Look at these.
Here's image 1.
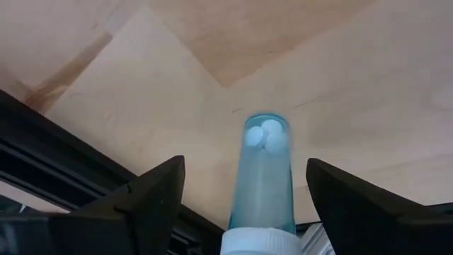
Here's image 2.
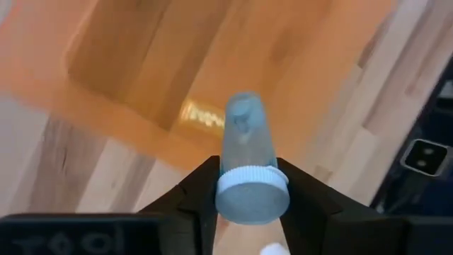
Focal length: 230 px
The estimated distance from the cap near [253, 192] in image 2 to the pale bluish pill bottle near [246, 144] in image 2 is 2.0 cm.
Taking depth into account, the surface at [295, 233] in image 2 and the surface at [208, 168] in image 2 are 3.9 cm apart.
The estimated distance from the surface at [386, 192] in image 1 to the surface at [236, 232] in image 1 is 4.8 cm.
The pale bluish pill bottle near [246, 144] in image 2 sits 9.1 cm from the camera.
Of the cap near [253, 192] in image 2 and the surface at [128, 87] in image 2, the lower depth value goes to the cap near [253, 192] in image 2.
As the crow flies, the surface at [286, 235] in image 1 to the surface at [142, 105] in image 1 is 9.0 cm.
